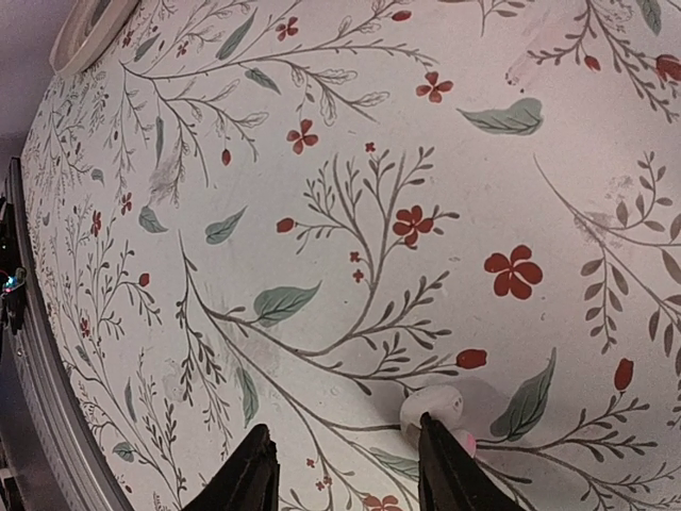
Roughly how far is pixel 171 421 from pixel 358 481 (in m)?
0.108

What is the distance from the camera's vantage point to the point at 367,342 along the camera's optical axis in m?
0.120

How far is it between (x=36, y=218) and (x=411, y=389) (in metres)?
0.409

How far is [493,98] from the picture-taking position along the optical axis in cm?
10.6

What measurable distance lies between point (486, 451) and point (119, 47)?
0.371 meters

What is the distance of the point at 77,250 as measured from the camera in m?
0.230

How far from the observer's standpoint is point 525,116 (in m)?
0.101

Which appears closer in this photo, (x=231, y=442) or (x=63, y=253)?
(x=231, y=442)

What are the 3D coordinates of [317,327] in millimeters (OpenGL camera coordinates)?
(-9, -27, -128)

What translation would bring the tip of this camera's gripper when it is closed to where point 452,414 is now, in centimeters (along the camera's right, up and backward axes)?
(3.2, 0.3, -0.6)

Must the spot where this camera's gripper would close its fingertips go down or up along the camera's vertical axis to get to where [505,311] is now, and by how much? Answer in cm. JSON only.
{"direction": "up", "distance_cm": 3.5}

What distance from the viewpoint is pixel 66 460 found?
24.3 centimetres

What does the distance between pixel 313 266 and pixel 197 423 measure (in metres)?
0.101

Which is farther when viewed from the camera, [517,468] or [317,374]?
[317,374]

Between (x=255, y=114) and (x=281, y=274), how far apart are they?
73mm

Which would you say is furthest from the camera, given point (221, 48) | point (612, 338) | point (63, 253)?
point (63, 253)

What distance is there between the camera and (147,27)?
221 millimetres

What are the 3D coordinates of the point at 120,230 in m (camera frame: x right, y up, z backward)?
(-0.138, 0.014, -0.198)

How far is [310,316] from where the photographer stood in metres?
0.130

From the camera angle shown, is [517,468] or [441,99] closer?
[517,468]

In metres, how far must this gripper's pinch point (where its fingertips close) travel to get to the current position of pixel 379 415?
0.025

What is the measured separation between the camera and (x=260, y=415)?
13.7cm

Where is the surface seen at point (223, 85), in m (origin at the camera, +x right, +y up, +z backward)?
(-0.060, 0.085, -0.164)

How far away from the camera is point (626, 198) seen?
85 millimetres

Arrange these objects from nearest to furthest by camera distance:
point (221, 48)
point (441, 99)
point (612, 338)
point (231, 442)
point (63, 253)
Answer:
point (612, 338), point (441, 99), point (231, 442), point (221, 48), point (63, 253)

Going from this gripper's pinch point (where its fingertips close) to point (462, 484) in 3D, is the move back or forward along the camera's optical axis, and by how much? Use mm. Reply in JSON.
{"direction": "back", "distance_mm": 33}

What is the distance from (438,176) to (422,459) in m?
0.087
